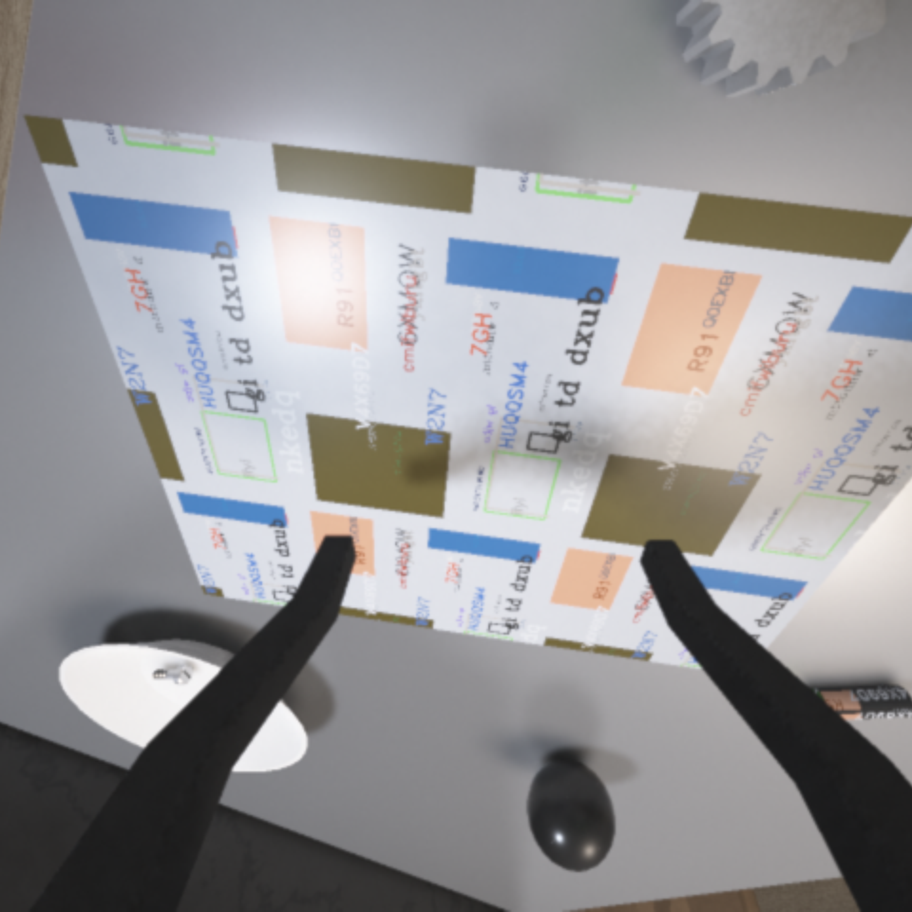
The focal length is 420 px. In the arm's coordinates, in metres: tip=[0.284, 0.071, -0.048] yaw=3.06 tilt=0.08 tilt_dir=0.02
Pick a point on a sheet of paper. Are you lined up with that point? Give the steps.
Sheet of paper: pixel (527, 375)
Spot straight below the gripper: (500, 486)
Error right in the image ~ 0.006 m
Error up in the image ~ 0.050 m
Image right, in the arm's axes = (cos(yaw), sin(yaw)) = (cos(3.06), sin(3.06)) = (-0.997, 0.082)
Image up, in the arm's axes = (-sin(yaw), cos(yaw)) = (-0.082, -0.997)
Move = error right * image right + error up * image up = 0.006 * (-0.997, 0.082) + 0.050 * (-0.082, -0.997) = (-0.010, -0.049) m
New position = tip + move = (0.284, 0.071) + (-0.010, -0.049) = (0.274, 0.022) m
Distance to move = sqrt((-0.010)**2 + (-0.049)**2) = 0.050 m
Lined up (within 0.02 m)? 0.050 >= 0.02, so no
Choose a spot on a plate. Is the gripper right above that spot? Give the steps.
Plate: pixel (151, 703)
Spot straight below the gripper: (500, 486)
Error right in the image ~ -0.237 m
Error up in the image ~ -0.207 m
Image right, in the arm's axes = (cos(yaw), sin(yaw)) = (cos(3.06), sin(3.06)) = (-0.997, 0.082)
Image up, in the arm's axes = (-sin(yaw), cos(yaw)) = (-0.082, -0.997)
Move = error right * image right + error up * image up = -0.237 * (-0.997, 0.082) + (-0.207) * (-0.082, -0.997) = (0.253, 0.187) m
New position = tip + move = (0.284, 0.071) + (0.253, 0.187) = (0.537, 0.258) m
Distance to move = sqrt(0.253**2 + 0.187**2) = 0.315 m
Lined up (within 0.02 m)? 0.315 >= 0.02, so no
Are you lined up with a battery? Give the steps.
Battery: pixel (869, 702)
Spot straight below the gripper: (500, 486)
Error right in the image ~ 0.189 m
Error up in the image ~ -0.112 m
Image right, in the arm's axes = (cos(yaw), sin(yaw)) = (cos(3.06), sin(3.06)) = (-0.997, 0.082)
Image up, in the arm's axes = (-sin(yaw), cos(yaw)) = (-0.082, -0.997)
Move = error right * image right + error up * image up = 0.189 * (-0.997, 0.082) + (-0.112) * (-0.082, -0.997) = (-0.179, 0.127) m
New position = tip + move = (0.284, 0.071) + (-0.179, 0.127) = (0.105, 0.198) m
Distance to move = sqrt((-0.179)**2 + 0.127**2) = 0.219 m
Lined up (within 0.02 m)? 0.219 >= 0.02, so no
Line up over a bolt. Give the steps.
Bolt: pixel (175, 673)
Spot straight below the gripper: (500, 486)
Error right in the image ~ -0.195 m
Error up in the image ~ -0.153 m
Image right, in the arm's axes = (cos(yaw), sin(yaw)) = (cos(3.06), sin(3.06)) = (-0.997, 0.082)
Image up, in the arm's axes = (-sin(yaw), cos(yaw)) = (-0.082, -0.997)
Move = error right * image right + error up * image up = -0.195 * (-0.997, 0.082) + (-0.153) * (-0.082, -0.997) = (0.207, 0.137) m
New position = tip + move = (0.284, 0.071) + (0.207, 0.137) = (0.491, 0.208) m
Distance to move = sqrt(0.207**2 + 0.137**2) = 0.248 m
Lined up before the move (within 0.02 m)? 0.248 >= 0.02, so no
